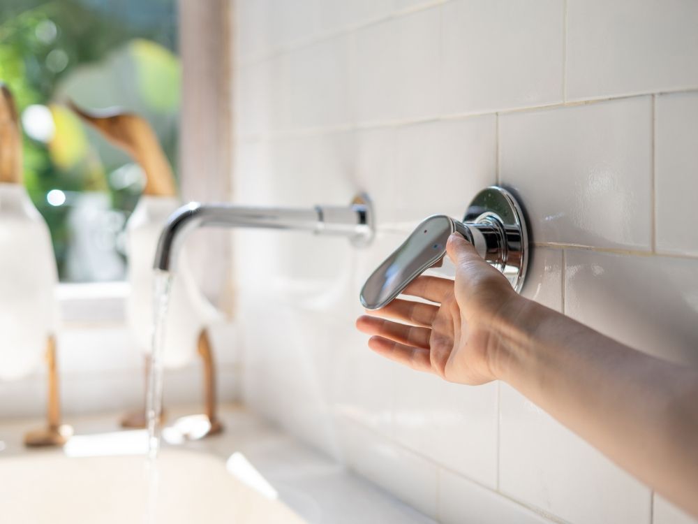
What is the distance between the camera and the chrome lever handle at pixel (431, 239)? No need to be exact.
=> 72 cm
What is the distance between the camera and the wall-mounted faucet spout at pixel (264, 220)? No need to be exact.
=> 87 cm
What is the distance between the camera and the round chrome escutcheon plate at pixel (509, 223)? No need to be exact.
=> 76 cm
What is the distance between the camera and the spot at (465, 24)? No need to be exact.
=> 81 cm
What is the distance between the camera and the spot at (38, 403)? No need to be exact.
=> 114 cm
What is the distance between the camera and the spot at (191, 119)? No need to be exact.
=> 121 cm
